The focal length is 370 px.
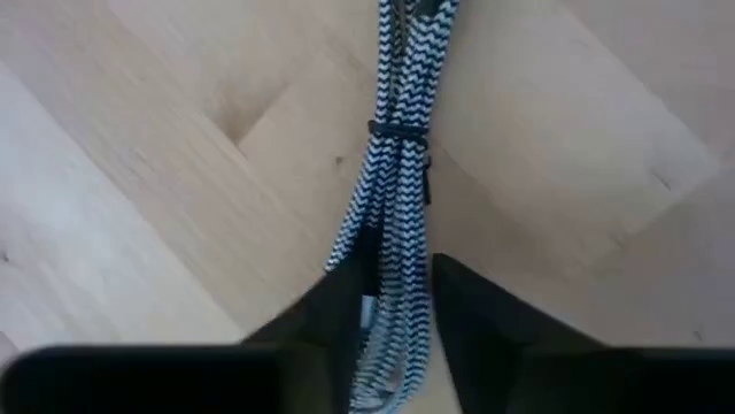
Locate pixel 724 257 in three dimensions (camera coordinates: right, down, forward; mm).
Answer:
(87, 13, 89)

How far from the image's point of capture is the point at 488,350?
69 mm

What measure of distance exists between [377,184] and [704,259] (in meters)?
0.082

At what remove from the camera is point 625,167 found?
9.1 centimetres

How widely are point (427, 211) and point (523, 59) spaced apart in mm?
45

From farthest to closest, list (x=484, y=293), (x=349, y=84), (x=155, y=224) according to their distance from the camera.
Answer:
(x=155, y=224) > (x=349, y=84) > (x=484, y=293)

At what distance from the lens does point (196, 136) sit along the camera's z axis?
0.116 meters

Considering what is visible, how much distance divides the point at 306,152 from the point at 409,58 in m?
0.039

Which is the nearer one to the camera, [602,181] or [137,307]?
[602,181]

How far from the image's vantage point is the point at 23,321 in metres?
0.145

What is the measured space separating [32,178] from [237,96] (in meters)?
0.087

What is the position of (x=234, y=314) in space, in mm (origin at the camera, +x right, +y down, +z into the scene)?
(-43, 36, 122)

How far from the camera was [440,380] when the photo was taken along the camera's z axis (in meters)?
0.109

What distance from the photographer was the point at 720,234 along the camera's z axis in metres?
0.089

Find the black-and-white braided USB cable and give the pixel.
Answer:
(388, 173)

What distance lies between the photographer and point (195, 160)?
11.7cm

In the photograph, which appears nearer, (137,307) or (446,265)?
(446,265)

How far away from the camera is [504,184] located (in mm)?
98
